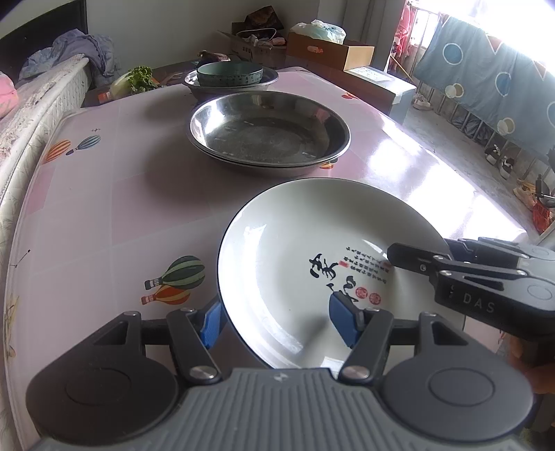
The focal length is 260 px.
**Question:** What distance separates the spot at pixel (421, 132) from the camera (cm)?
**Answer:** The camera is 156.9 cm from the spot at pixel (421, 132).

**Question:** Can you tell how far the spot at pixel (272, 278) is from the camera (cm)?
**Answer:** It's 17.8 cm away.

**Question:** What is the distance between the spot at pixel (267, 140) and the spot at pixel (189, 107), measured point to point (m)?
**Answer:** About 0.178 m, straight-line.

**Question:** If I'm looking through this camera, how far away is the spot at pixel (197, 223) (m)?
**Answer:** Looks like 0.227 m.

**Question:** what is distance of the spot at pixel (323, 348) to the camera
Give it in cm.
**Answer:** Estimated at 15.1 cm.

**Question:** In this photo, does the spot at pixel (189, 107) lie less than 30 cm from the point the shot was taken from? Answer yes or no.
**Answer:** no

